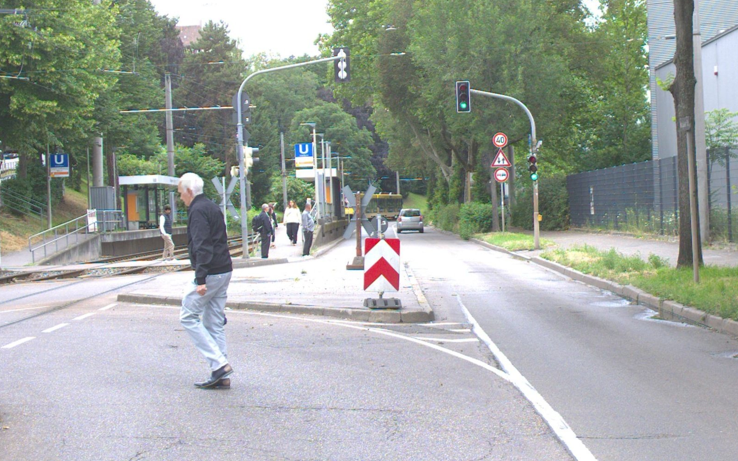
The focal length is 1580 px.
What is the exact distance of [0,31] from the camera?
57955mm

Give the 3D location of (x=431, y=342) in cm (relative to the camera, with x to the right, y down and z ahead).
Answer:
(72, 128, 1826)

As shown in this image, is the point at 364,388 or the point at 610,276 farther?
the point at 610,276

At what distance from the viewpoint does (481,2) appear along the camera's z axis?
67795 millimetres

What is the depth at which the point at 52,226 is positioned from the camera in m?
63.6

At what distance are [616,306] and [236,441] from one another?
15887mm

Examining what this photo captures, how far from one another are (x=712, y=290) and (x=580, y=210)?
2106 inches

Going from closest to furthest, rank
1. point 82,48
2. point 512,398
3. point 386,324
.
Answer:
point 512,398 < point 386,324 < point 82,48

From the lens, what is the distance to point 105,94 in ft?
193

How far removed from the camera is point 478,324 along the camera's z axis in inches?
837

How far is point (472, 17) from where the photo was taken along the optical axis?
67454mm

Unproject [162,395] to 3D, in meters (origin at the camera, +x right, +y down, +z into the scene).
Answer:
(-1.68, 1.33, 12.92)

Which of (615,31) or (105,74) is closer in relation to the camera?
(105,74)

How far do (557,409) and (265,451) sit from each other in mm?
3153

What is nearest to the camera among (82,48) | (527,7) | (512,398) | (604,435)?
(604,435)

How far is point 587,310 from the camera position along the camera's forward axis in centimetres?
2399

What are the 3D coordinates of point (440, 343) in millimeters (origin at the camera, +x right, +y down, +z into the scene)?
(811, 1272, 17962)

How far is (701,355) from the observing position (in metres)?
17.1

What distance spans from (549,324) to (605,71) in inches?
2360

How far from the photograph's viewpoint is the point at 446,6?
67.0m

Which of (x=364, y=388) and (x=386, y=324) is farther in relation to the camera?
(x=386, y=324)

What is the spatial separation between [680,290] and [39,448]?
52.2ft

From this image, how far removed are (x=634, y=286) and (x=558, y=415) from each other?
16568 mm
